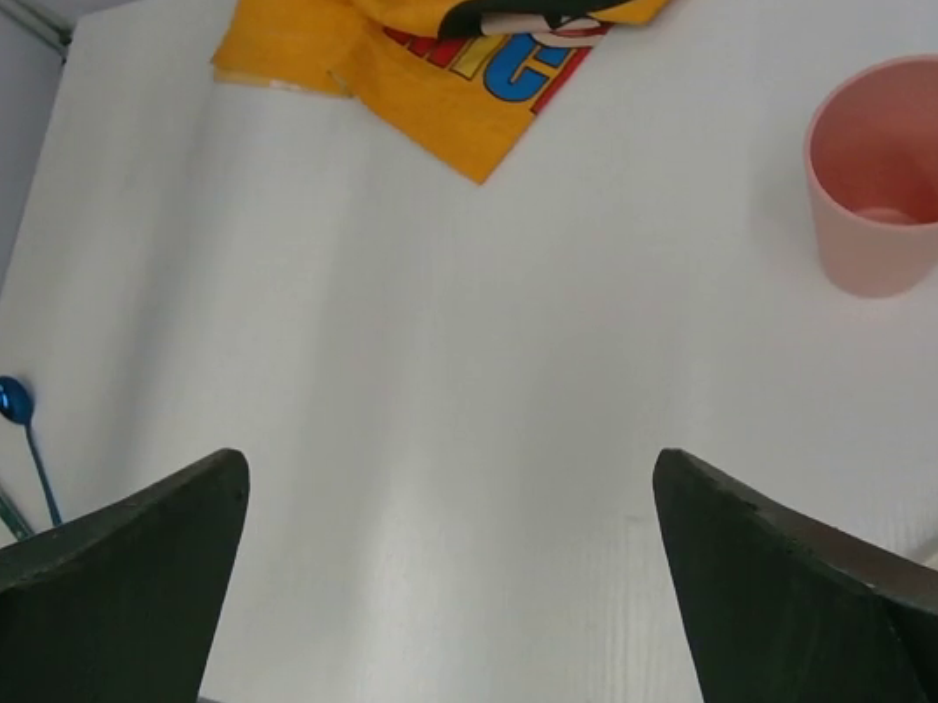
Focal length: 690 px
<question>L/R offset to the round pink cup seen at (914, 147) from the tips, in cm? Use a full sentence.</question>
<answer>The off-center distance of the round pink cup seen at (914, 147) from the gripper centerline is 23.8 cm to the right.</answer>
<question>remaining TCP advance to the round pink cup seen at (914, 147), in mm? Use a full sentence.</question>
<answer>To be level with the round pink cup seen at (914, 147), the gripper must still advance 232 mm.</answer>
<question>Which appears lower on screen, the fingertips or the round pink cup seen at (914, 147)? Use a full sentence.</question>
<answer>In the photo, the fingertips appear lower than the round pink cup seen at (914, 147).</answer>
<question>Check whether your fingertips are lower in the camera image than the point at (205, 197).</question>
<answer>Yes.</answer>
